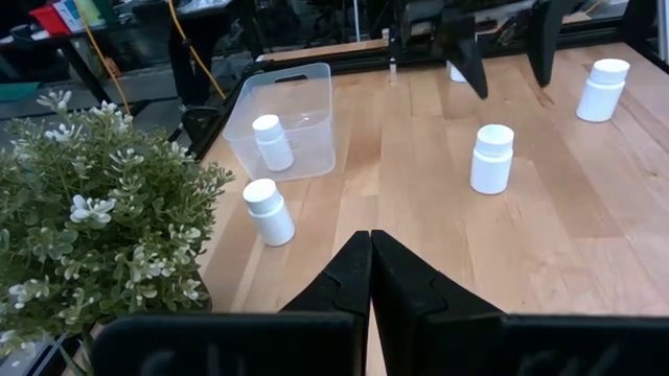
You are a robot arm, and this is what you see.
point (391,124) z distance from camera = 53 centimetres.
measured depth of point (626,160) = 38 centimetres.
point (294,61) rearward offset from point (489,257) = 43 centimetres.
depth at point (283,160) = 44 centimetres.
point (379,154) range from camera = 48 centimetres.
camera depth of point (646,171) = 37 centimetres.
